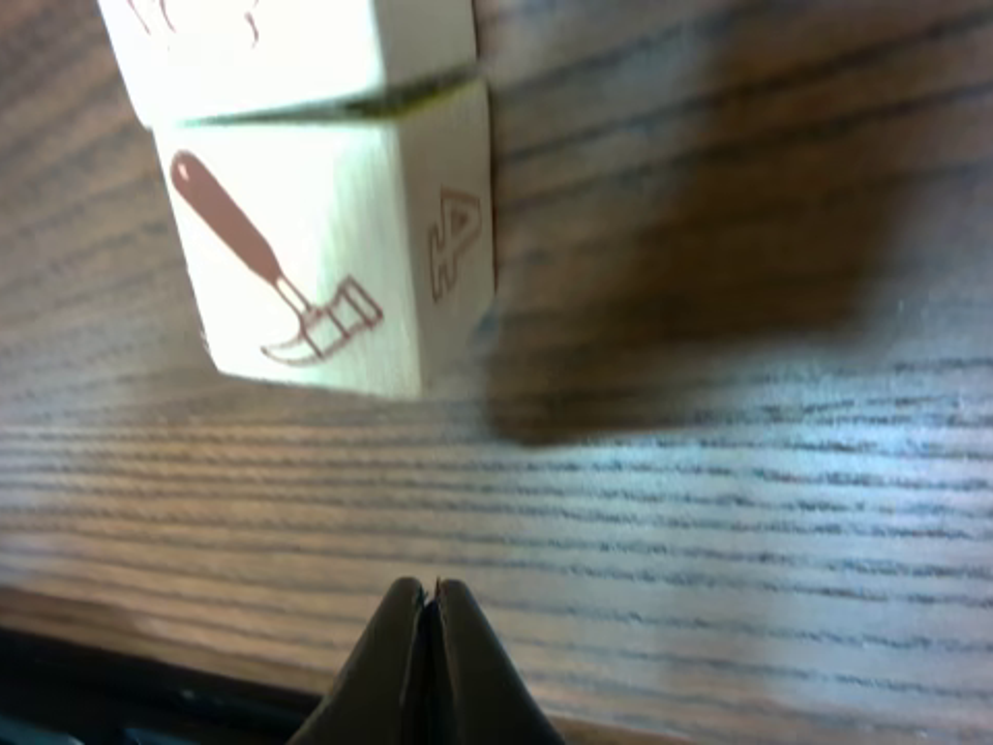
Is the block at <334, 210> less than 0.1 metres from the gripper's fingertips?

yep

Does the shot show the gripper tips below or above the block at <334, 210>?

below

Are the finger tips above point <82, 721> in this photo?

yep

